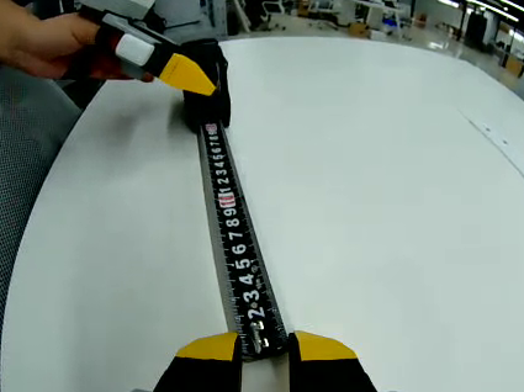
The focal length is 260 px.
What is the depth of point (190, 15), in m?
1.044
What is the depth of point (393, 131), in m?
0.251
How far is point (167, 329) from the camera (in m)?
0.125
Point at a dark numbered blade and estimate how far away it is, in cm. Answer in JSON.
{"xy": [252, 307], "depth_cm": 12.1}
